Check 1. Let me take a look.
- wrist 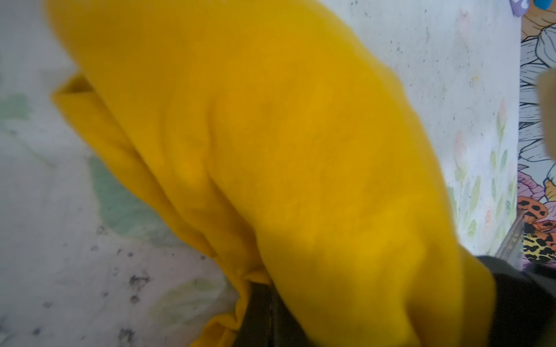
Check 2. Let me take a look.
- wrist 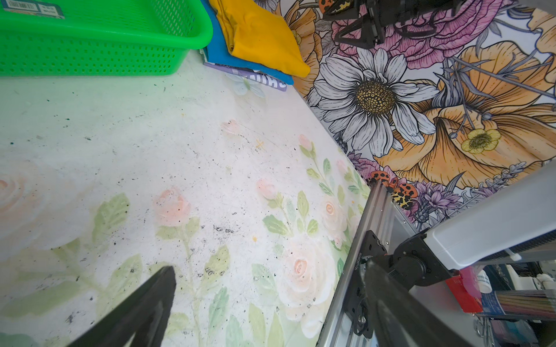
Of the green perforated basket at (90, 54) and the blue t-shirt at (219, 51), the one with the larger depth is the blue t-shirt.
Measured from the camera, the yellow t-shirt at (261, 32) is 44.2 cm away.
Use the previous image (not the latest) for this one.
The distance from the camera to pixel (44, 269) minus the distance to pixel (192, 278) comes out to -2.3 cm.
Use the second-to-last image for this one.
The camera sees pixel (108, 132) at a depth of 6.4 cm.
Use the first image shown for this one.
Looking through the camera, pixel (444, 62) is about 19.7 cm away.
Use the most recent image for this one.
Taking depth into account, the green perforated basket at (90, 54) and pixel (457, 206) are 82.7 cm apart.
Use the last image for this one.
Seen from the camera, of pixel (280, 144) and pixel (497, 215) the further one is pixel (280, 144).
